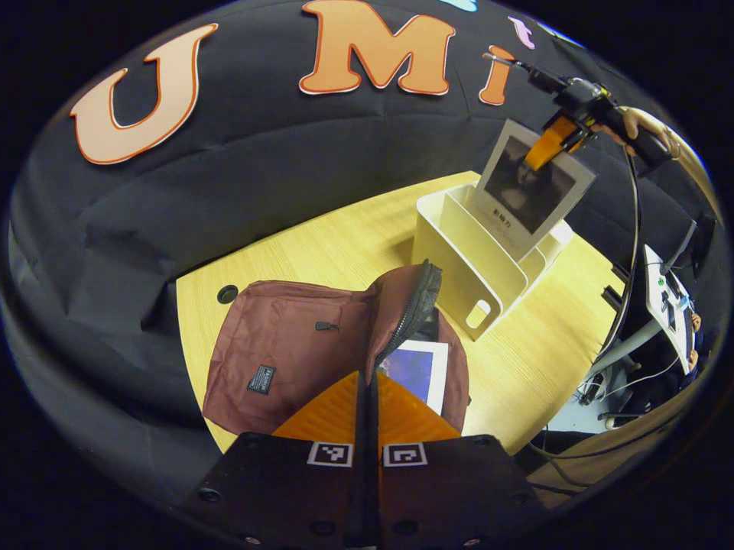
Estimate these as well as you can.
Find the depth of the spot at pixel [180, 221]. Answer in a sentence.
Judging by eye, the spot at pixel [180, 221] is 0.392 meters from the camera.
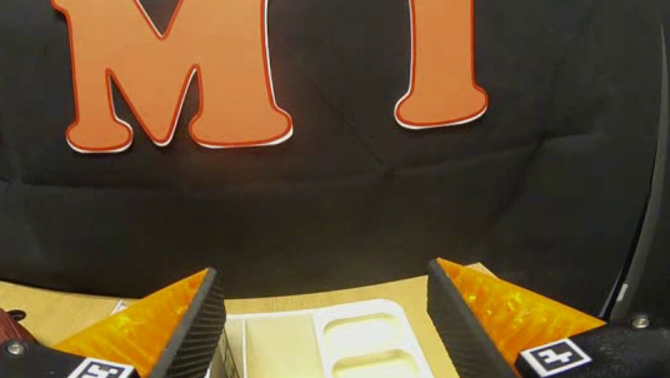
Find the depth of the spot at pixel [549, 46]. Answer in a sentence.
Judging by eye, the spot at pixel [549, 46] is 0.590 meters from the camera.
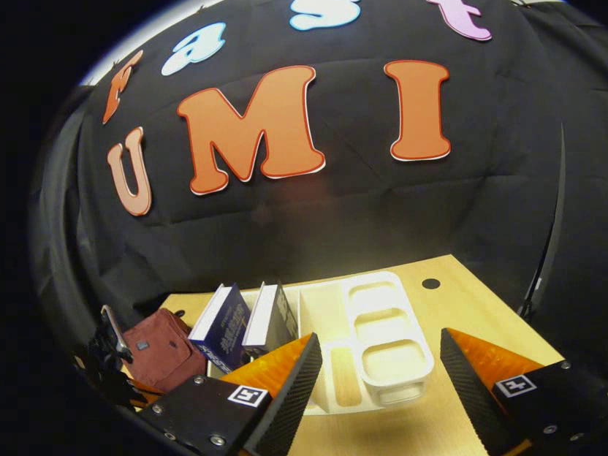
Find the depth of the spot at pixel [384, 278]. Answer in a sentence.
Judging by eye, the spot at pixel [384, 278] is 0.399 meters from the camera.
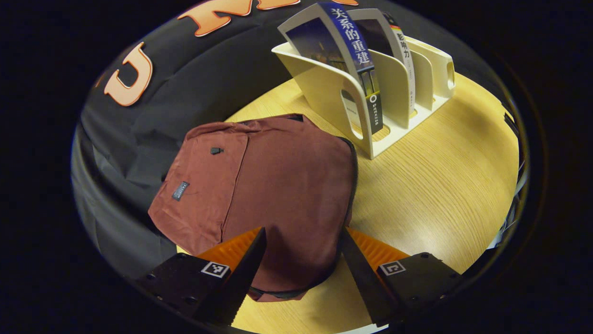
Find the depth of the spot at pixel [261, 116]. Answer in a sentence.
Judging by eye, the spot at pixel [261, 116] is 0.435 meters from the camera.
